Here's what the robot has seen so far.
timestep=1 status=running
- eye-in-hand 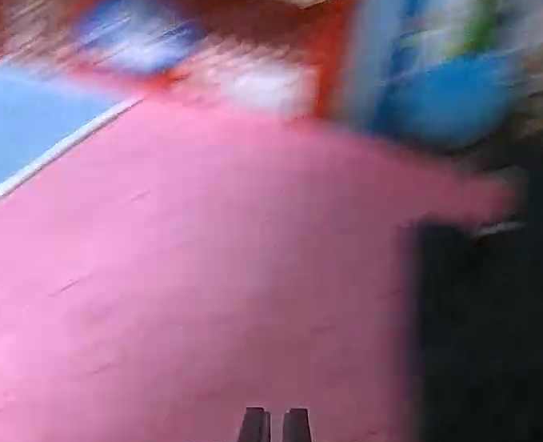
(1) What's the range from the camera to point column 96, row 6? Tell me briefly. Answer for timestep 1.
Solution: About 466 mm.
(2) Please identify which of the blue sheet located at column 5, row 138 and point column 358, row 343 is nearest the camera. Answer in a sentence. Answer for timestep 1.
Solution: Point column 358, row 343 is the nearer one.
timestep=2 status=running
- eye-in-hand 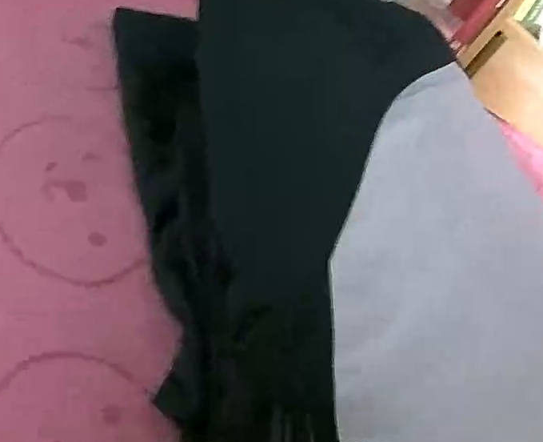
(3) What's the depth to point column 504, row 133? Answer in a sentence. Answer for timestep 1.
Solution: The depth is 434 mm.
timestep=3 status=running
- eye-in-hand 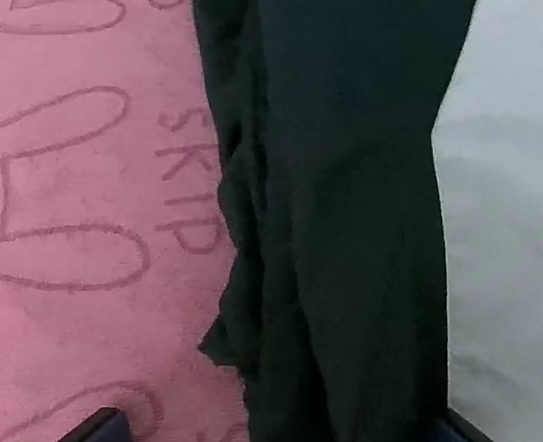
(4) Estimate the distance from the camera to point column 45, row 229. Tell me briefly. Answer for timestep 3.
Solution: Roughly 128 mm.
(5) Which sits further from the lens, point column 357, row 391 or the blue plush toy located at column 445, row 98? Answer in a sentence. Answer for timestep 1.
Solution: The blue plush toy located at column 445, row 98 sits farther back.
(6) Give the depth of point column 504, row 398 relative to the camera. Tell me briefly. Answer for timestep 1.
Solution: Estimated at 255 mm.
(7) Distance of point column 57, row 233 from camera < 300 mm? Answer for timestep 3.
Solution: Yes
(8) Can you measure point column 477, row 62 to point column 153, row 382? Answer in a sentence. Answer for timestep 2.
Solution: The distance is about 406 mm.
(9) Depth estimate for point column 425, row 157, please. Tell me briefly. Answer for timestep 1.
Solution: Maybe 444 mm.
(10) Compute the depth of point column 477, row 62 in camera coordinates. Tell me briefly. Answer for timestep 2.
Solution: Roughly 460 mm from the viewpoint.
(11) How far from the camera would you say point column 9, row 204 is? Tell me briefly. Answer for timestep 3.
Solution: 129 mm from the camera.
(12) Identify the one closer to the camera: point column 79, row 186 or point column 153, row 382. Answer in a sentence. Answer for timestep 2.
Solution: The nearer one is point column 153, row 382.
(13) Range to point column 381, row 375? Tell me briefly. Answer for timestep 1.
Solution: Close to 272 mm.
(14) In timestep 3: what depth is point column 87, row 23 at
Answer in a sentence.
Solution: Its depth is about 156 mm.
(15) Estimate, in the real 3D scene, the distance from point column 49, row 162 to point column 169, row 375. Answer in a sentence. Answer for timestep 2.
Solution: I get 80 mm.
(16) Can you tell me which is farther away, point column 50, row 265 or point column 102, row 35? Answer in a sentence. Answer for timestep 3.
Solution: I think point column 102, row 35.
